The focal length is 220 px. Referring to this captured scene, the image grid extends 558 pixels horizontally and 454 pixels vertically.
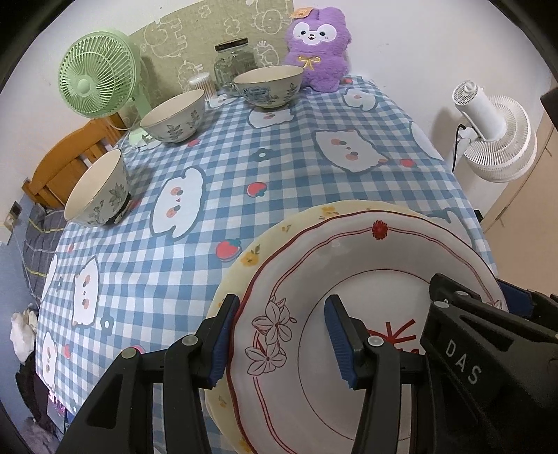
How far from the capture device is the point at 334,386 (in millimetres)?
98

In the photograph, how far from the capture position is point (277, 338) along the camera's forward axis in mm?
102

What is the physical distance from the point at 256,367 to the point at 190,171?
268 millimetres

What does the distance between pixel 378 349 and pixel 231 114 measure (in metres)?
0.42

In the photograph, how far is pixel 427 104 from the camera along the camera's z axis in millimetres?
436

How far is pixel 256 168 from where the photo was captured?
249mm

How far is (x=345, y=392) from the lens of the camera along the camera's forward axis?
0.10 m

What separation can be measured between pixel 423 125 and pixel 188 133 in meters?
0.68

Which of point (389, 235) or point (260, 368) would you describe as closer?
point (260, 368)

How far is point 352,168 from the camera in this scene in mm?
227

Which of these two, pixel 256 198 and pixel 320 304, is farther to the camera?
pixel 256 198

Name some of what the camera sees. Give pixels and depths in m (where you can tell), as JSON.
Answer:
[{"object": "purple toy", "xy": [317, 48]}, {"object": "yellow plate", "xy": [251, 255], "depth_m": 0.141}, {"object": "varnished wooden chair", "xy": [70, 157]}, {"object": "glazed ceramic red-rimmed plate", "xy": [352, 265], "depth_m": 0.132}, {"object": "red-trimmed plate", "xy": [366, 279], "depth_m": 0.132}, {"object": "bowls", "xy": [174, 115], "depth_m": 0.246}]

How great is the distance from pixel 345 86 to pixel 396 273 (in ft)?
1.45

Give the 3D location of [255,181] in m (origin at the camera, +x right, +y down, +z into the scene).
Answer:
(-0.029, -0.071, 0.237)

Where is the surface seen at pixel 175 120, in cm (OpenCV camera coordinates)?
(-15.8, -18.5, 25.4)

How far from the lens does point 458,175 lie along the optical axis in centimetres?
66.8

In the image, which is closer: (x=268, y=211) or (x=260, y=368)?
(x=260, y=368)

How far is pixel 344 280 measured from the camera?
0.434 feet
